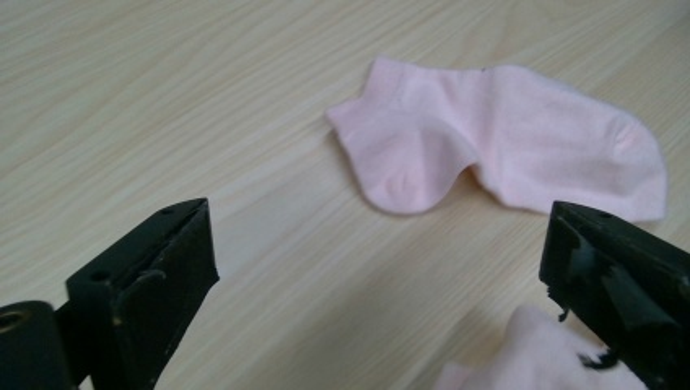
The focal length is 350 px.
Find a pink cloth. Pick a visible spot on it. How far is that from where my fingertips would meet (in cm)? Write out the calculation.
Where the fingertips would meet: at (375, 218), depth ≈ 11.4 cm
Pink cloth: at (552, 147), depth ≈ 18.4 cm
Ahead = object depth - fingertip depth = 18.4 - 11.4 = 7.0 cm
Right of the fingertips ≈ 9.9 cm
Down from the fingertips ≈ -3.3 cm
Distance = √(ahead² + right² + down²) = √(7.0² + 9.9² + (-3.3)²) = 12.6 cm
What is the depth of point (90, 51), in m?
0.218
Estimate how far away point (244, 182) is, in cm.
18.4
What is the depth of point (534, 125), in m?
0.186
